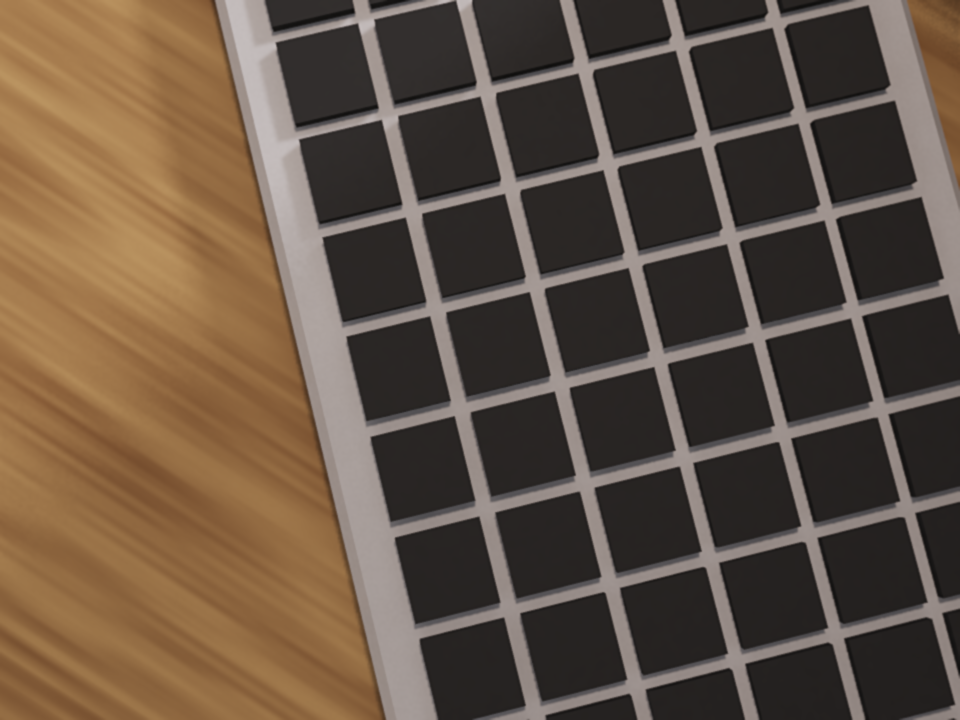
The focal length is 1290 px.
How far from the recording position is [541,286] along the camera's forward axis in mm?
243

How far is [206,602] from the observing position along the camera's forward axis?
250 mm

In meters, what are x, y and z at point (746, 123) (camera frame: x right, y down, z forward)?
(0.051, -0.045, 0.246)

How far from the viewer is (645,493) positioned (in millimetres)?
237

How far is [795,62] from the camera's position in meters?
0.25

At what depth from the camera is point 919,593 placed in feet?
0.78

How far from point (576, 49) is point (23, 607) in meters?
0.15

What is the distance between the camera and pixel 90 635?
24.9cm

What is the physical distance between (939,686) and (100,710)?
157mm

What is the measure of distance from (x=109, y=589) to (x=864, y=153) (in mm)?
167

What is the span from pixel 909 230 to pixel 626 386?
0.06m

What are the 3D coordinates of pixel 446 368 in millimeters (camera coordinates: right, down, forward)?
(-6, 2, 241)

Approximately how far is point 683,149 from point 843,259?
0.120 ft

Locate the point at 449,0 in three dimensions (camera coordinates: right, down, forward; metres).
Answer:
(-0.006, -0.069, 0.246)

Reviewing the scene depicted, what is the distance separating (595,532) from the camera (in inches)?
9.41

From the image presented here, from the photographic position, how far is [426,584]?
235 millimetres

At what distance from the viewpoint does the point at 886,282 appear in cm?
24.1

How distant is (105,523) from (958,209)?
17.5 cm
